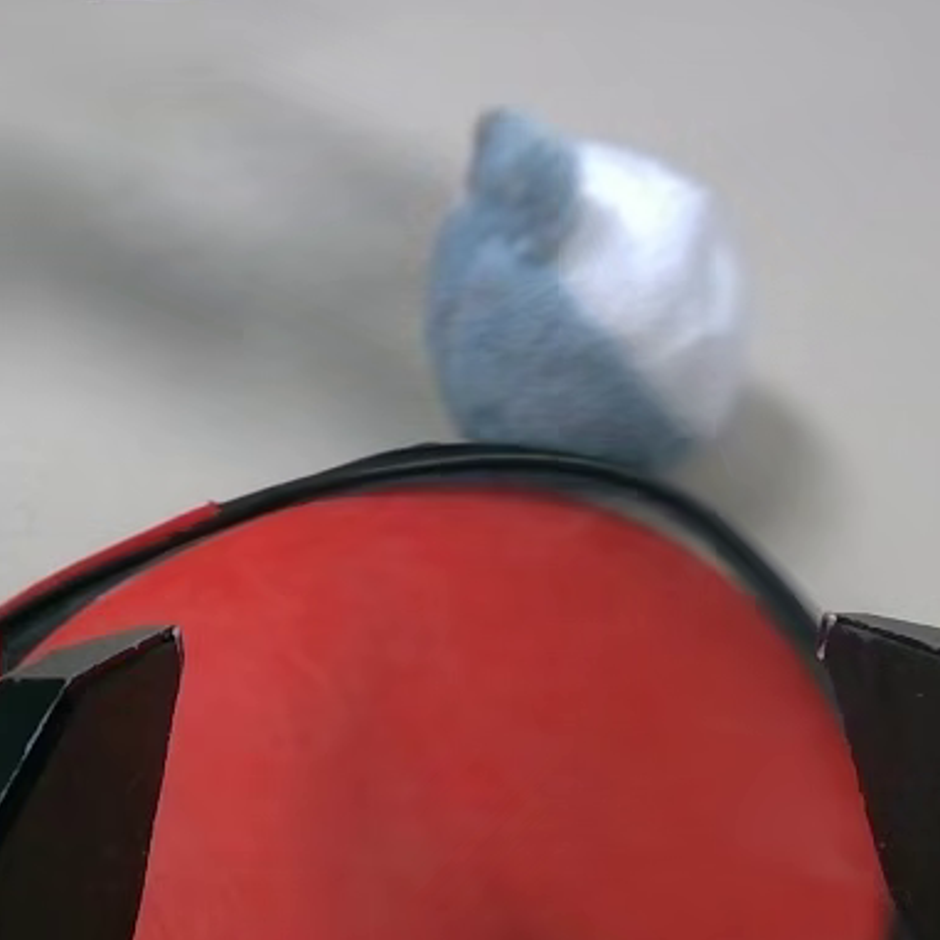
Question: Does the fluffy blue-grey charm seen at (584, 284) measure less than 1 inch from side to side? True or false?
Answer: False.

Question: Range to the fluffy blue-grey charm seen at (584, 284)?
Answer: Approximately 8.1 inches.

